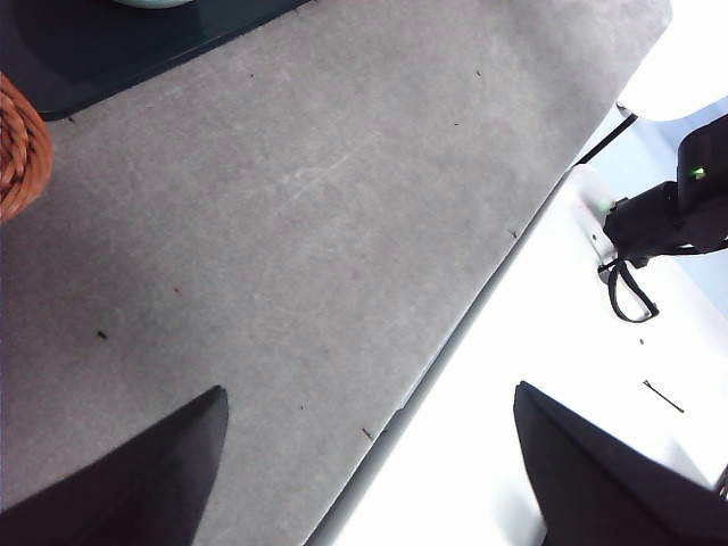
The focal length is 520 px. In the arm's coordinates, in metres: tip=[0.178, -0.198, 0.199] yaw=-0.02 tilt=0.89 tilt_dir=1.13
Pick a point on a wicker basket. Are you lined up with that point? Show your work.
Wicker basket: at (26, 147)
Going straight down, the gripper lands at: (221, 460)
Gap right in the picture ≈ -0.106 m
Gap up in the picture ≈ 0.112 m
Picture right, in the arm's axes = (cos(yaw), sin(yaw)) = (cos(-0.02), sin(-0.02)) = (1.000, -0.020)
Picture up, in the arm's axes = (-sin(yaw), cos(yaw)) = (0.020, 1.000)
Move = gap right * picture right + gap up * picture up = -0.106 * (1.000, -0.020) + 0.112 * (0.020, 1.000) = (-0.104, 0.114) m
Target = tip + move = (0.178, -0.198) + (-0.104, 0.114) = (0.074, -0.084) m
Distance to move = sqrt((-0.104)^2 + 0.114^2) = 0.154 m
Lined up (within 0.02 m)? 0.154 >= 0.02, so no
